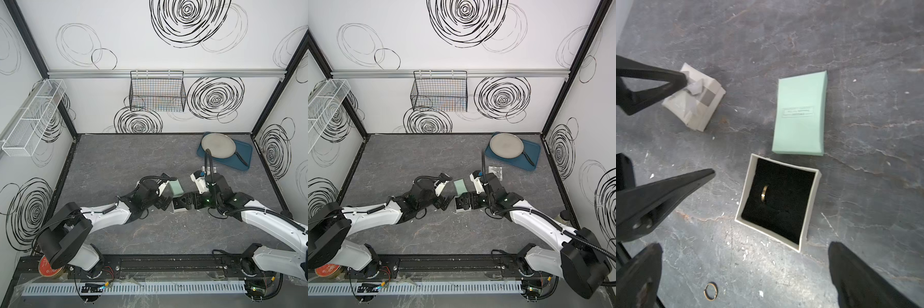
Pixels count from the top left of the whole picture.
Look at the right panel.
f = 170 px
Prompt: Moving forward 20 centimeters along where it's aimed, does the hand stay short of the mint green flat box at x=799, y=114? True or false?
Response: false

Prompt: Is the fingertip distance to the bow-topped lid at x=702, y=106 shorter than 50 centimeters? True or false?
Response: true

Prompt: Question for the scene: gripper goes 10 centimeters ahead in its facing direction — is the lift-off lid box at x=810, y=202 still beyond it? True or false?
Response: false

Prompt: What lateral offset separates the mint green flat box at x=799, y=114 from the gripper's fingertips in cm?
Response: right: 5.4 centimeters

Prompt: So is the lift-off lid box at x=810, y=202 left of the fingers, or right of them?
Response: right

